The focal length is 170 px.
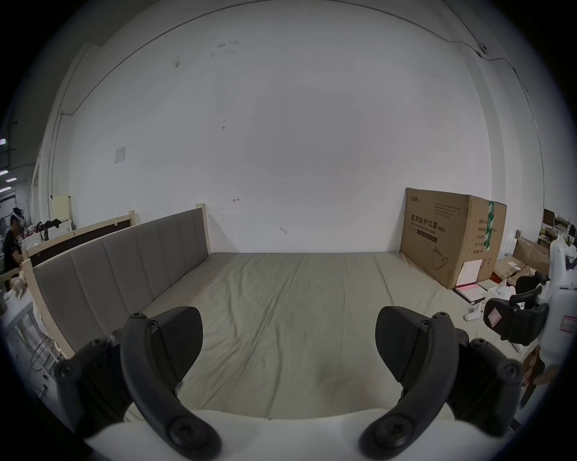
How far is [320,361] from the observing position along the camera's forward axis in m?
0.388

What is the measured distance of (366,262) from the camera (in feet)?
3.322

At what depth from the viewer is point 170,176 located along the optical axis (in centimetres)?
112.7

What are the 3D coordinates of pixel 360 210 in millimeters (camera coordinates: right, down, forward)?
(504, -148, 1124)

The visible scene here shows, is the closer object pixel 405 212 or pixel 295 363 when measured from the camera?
pixel 295 363

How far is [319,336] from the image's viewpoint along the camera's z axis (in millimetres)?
482

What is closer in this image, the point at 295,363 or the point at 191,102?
the point at 295,363

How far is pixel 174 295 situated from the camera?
2.173ft

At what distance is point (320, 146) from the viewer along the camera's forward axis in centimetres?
103.1

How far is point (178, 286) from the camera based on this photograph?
2.456 feet

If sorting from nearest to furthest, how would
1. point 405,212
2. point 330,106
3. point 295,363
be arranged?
point 295,363, point 330,106, point 405,212

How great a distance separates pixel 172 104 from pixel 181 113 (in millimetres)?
191

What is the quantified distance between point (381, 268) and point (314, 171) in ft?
2.460

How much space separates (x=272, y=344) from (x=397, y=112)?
1.574m

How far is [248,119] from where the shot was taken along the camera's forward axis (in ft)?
3.287

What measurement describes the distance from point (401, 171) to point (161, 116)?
2.028 m

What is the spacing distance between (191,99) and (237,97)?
1.415ft

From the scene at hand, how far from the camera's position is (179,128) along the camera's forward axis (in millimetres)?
1031

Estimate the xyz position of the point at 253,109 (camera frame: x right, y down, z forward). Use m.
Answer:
(-0.244, -0.855, 0.981)

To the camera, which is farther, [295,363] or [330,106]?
[330,106]

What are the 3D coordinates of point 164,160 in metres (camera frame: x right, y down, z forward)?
(-1.030, -0.592, 1.095)

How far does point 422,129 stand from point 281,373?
1698 millimetres

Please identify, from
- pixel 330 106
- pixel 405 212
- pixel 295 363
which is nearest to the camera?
pixel 295 363
